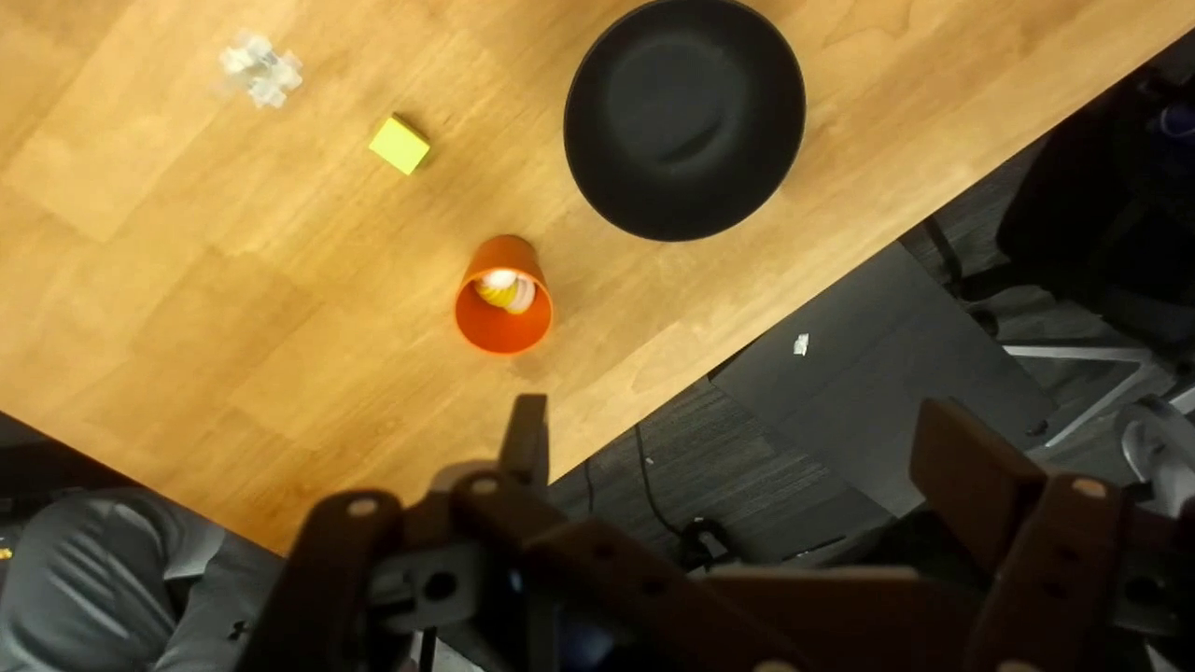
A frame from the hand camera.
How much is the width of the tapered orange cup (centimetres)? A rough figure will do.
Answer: Close to 8 cm.
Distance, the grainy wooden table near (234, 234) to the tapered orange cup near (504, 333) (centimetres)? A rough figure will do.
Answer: Straight line: 23 cm.
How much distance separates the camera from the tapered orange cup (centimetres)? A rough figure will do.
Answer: Close to 56 cm.
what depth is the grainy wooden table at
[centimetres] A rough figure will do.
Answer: The camera is 56 cm from the grainy wooden table.
